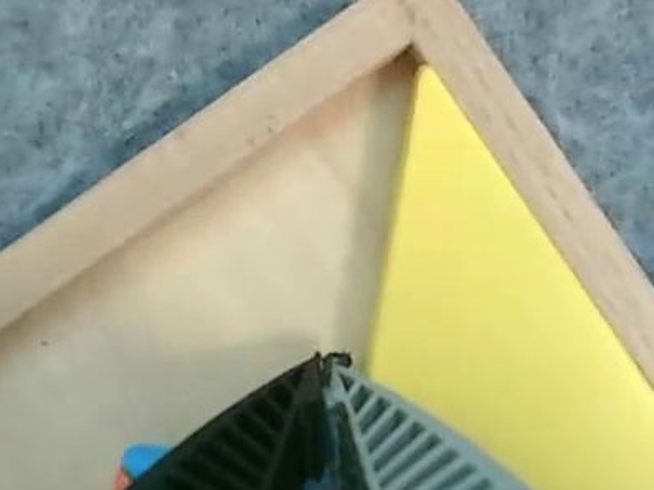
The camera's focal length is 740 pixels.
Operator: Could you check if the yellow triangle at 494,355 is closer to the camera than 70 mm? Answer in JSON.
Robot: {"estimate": false}
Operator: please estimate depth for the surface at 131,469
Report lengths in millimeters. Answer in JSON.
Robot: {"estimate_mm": 119}
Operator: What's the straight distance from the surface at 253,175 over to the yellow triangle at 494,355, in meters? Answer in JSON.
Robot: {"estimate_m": 0.050}
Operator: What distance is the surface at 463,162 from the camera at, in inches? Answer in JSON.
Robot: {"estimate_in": 4.7}
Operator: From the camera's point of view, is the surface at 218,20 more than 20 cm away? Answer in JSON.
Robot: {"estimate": false}
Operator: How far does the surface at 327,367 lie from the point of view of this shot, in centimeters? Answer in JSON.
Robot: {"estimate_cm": 12.4}
